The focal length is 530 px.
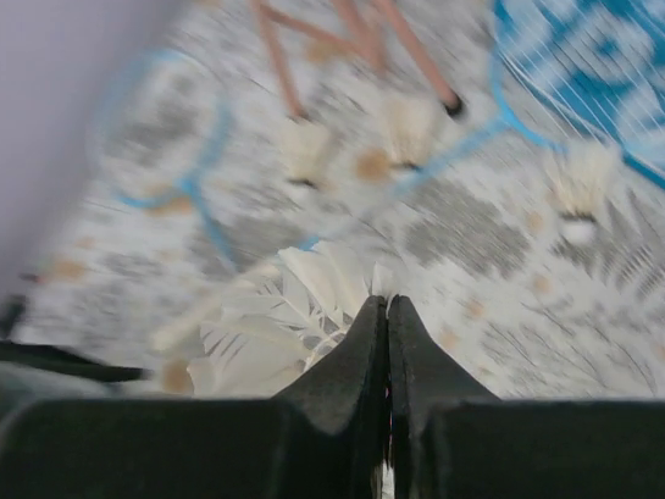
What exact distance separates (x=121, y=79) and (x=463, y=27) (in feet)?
1.608

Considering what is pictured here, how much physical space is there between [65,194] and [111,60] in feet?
0.686

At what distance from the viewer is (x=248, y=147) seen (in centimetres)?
63.5

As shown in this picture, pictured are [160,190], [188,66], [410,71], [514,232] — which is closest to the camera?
[514,232]

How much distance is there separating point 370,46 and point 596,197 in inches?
10.71

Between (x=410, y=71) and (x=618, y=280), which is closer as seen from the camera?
(x=618, y=280)

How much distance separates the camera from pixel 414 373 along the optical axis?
0.089 m

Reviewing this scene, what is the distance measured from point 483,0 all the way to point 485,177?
0.700 feet

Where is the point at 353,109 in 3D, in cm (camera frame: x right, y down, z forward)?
(2.4, -15.6, 58.5)

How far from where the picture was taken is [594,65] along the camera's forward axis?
1.513 feet

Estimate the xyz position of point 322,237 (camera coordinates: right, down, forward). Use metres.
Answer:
(-0.008, -0.013, 0.551)

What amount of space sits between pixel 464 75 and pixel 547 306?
258 millimetres

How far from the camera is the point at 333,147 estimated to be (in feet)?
1.904

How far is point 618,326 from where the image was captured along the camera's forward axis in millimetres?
403

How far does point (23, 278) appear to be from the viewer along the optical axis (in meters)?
0.759

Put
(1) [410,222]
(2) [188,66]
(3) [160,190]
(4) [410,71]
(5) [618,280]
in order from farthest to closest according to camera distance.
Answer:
1. (2) [188,66]
2. (3) [160,190]
3. (4) [410,71]
4. (1) [410,222]
5. (5) [618,280]

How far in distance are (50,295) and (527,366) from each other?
0.583 metres

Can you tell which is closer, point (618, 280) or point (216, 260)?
point (618, 280)

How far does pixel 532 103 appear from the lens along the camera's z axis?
0.487 metres

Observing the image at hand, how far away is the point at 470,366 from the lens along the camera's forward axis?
0.446 m

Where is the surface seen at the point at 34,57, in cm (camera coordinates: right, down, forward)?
(-38.2, -24.8, 72.0)

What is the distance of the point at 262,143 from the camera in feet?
2.055

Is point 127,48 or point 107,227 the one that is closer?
point 107,227
